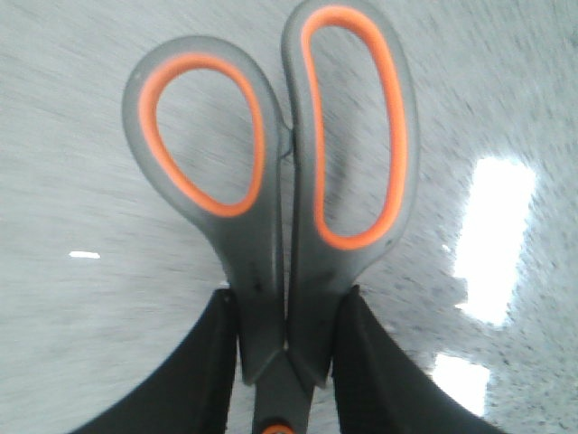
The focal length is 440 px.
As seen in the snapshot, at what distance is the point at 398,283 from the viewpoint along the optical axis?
22.3cm

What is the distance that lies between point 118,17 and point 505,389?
283mm

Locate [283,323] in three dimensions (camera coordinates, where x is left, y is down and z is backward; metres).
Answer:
(0.002, 0.031, -0.110)

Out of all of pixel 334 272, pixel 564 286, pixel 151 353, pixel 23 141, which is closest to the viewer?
pixel 334 272

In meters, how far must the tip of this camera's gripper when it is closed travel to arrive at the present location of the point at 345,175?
0.13

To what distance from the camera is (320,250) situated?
0.341 feet

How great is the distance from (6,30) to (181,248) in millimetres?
175

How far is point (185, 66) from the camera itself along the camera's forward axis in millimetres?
105

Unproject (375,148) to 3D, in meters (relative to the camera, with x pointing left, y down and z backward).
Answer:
(-0.044, -0.026, -0.228)

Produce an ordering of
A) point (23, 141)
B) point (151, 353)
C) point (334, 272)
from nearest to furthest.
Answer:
point (334, 272) → point (151, 353) → point (23, 141)

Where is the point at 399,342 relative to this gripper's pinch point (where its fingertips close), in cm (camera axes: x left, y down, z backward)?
(-5.5, 3.8, -10.7)

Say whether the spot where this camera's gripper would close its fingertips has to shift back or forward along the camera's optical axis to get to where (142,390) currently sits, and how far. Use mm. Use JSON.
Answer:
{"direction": "back", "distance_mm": 46}

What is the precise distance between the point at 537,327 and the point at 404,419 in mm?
179

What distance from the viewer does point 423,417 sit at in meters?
0.07

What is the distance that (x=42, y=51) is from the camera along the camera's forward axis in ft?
0.88

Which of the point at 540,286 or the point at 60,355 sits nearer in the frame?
the point at 540,286

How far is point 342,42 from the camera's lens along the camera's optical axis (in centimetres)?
23.3

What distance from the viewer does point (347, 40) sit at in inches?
9.15

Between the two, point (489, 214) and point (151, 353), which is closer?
point (489, 214)

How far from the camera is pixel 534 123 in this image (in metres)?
0.21

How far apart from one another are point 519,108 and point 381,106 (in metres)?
0.07

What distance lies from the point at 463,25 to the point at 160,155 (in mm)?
180

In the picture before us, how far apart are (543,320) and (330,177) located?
12.1cm

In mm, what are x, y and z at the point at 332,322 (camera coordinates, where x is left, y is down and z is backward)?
(-10, 30, -107)

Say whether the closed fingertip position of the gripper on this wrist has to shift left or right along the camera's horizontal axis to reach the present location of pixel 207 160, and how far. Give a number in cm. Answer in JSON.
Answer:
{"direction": "left", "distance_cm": 4.5}

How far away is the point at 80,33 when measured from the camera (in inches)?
10.40

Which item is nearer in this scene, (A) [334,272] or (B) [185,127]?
(A) [334,272]
